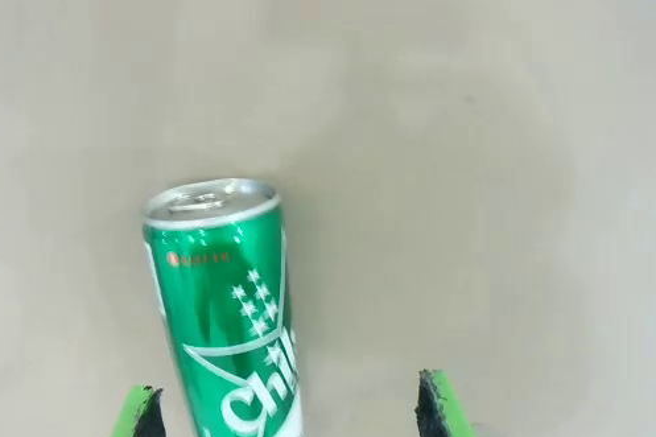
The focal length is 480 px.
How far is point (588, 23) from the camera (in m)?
0.157
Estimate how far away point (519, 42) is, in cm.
16.4
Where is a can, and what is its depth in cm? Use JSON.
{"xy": [213, 233], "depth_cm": 15.5}
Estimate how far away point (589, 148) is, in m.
0.181
